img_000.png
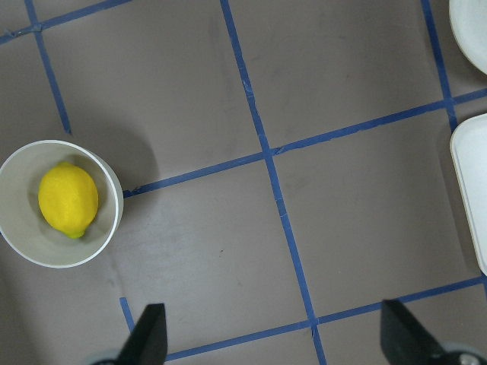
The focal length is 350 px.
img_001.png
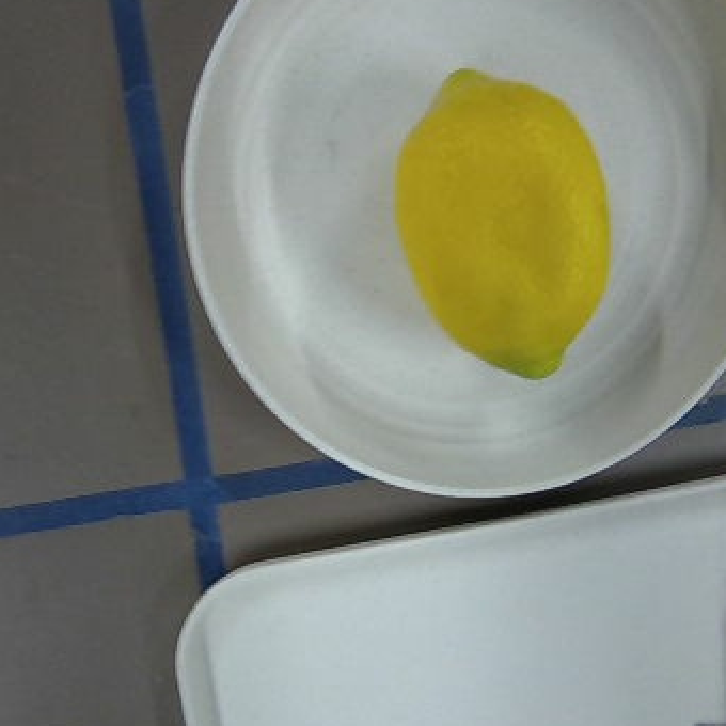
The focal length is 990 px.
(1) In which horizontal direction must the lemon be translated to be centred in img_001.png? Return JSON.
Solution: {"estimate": "left"}
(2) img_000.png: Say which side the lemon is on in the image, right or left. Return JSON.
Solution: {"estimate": "left"}
